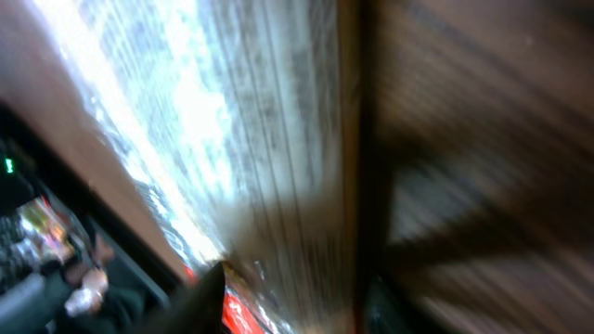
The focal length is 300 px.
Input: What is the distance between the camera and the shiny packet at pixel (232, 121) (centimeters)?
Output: 7.1
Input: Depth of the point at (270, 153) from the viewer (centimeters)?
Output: 7.1
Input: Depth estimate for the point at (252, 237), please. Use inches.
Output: 3.4
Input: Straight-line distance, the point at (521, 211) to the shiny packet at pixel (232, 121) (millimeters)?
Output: 64
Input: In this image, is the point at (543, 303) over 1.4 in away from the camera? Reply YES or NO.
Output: YES
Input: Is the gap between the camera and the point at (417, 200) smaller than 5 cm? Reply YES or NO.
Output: NO
